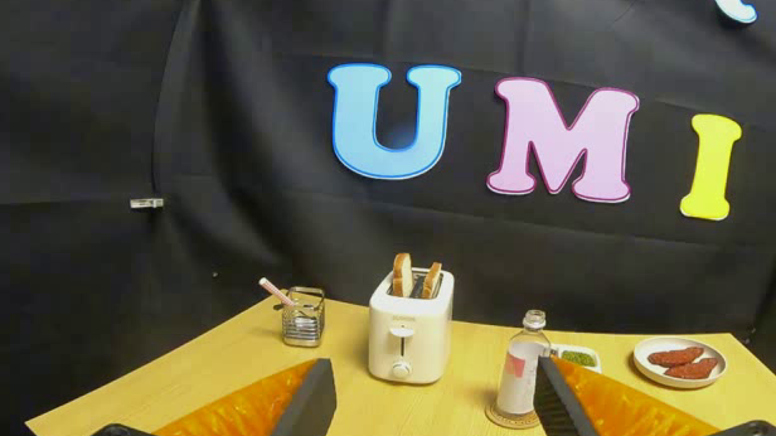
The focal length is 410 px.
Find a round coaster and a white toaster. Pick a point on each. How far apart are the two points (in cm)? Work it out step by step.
Round coaster: pixel (503, 420), depth ≈ 49.2 cm
White toaster: pixel (408, 325), depth ≈ 57.5 cm
Difference across the image ≈ 19.2 cm
Depth difference = 57.5 − 49.2 = 8.3 cm
Total distance = √(difference across the image² + depth difference²) = √(19.2² + 8.3²) = 20.9 cm
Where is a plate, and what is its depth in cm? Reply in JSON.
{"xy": [654, 344], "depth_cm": 72.7}
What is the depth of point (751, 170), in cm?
90.5
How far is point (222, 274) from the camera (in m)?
0.96
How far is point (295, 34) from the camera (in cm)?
92.4
